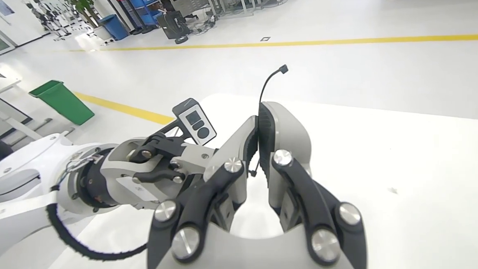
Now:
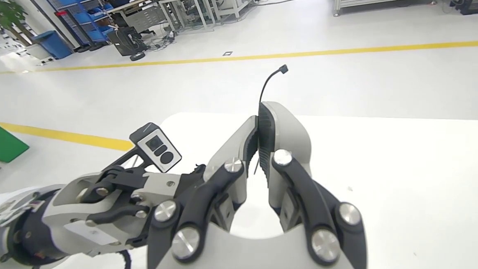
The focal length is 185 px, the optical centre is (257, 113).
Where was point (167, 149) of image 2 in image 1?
[204, 124]
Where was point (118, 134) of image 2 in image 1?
[162, 110]
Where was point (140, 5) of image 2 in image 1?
out of view
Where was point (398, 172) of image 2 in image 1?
[458, 178]
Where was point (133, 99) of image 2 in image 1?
[176, 79]
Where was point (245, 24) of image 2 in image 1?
[286, 8]
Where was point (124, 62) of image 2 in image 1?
[169, 45]
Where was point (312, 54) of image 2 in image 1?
[358, 42]
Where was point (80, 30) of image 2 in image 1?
[135, 14]
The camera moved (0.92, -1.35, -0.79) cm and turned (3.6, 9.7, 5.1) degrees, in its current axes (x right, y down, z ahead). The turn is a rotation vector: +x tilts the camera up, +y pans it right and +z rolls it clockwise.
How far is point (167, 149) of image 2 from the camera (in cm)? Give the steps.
Same point in image 1: (204, 124)
Lens distortion: small
With the camera's turn undone = (204, 124) rotated by (-3.6, -9.7, -5.1) degrees = (169, 143)
Shift in y = 143 - 149 = -6 px, too small to triangulate
Depth ≈ 26.1 cm
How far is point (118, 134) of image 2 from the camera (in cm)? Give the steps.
Same point in image 1: (162, 110)
Lens distortion: small
With the camera's turn undone = (162, 110) rotated by (-3.6, -9.7, -5.1) degrees = (119, 133)
Shift in x = 119 - 118 = 1 px, too small to triangulate
Depth ≈ 175.4 cm
